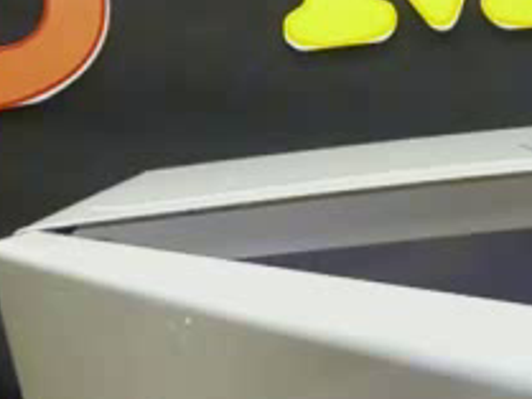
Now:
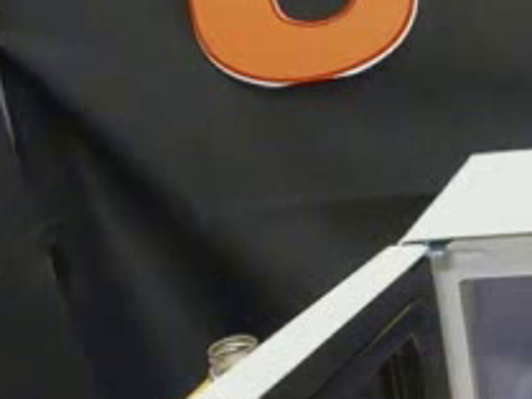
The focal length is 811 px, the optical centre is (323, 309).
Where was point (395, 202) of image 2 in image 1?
hidden
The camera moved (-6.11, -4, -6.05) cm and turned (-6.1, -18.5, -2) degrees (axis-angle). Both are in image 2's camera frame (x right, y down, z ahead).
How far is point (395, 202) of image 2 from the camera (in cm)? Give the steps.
Same point in image 1: hidden, so can't triangulate
Estimated depth: about 85.2 cm
